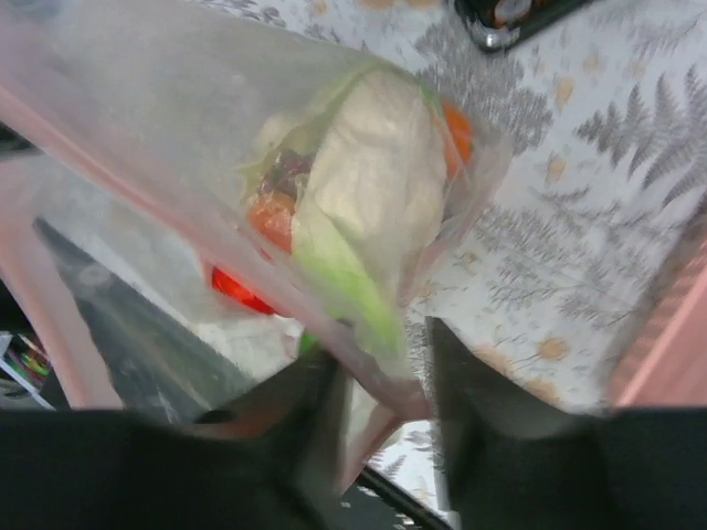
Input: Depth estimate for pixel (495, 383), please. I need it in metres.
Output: around 0.089 metres
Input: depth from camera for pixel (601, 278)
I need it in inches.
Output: around 12.9 inches
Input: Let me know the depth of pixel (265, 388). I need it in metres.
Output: around 0.091 metres
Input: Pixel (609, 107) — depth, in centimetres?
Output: around 33.2 centimetres
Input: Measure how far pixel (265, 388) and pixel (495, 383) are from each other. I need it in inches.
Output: around 1.7 inches
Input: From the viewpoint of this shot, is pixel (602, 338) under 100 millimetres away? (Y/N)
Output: N
